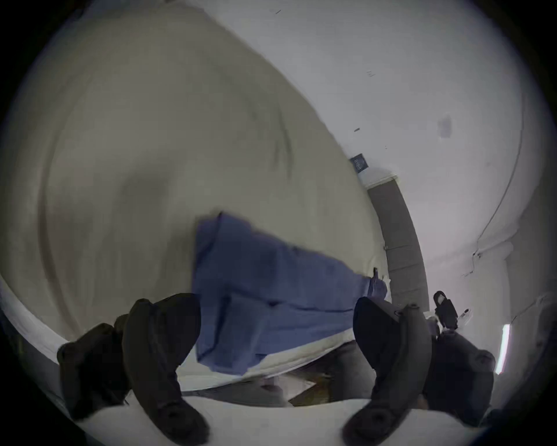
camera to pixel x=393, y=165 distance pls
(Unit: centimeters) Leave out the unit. 119.5
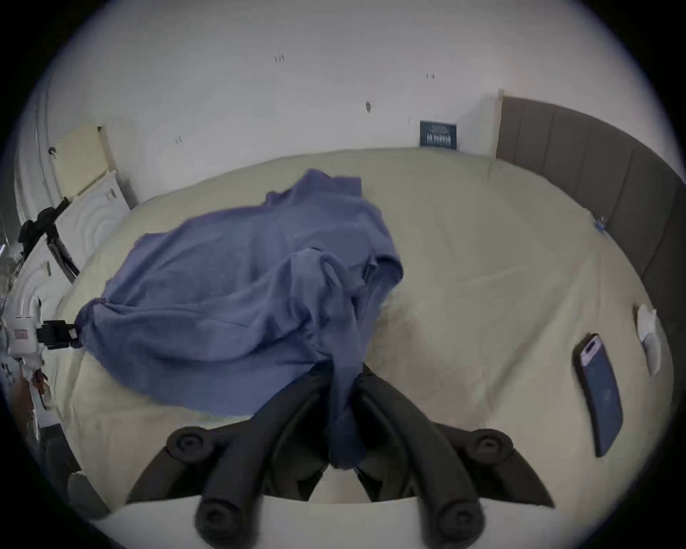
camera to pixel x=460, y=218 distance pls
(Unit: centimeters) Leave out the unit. 27.1
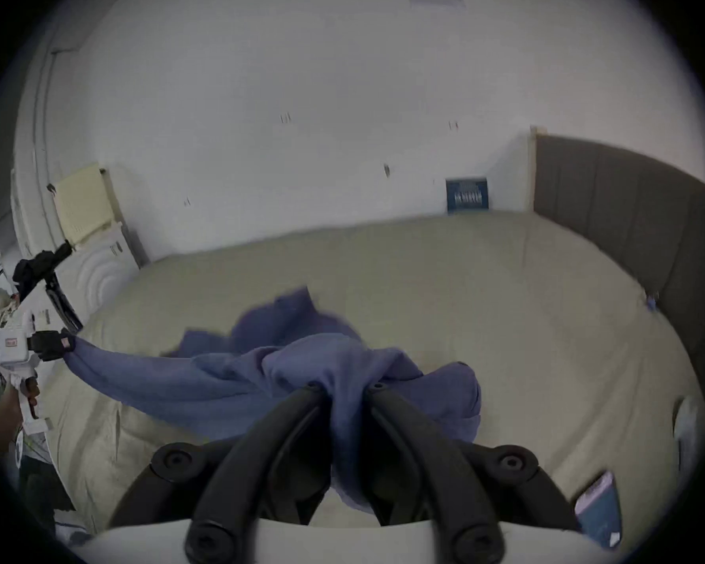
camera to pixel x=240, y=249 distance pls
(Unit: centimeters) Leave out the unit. 79.1
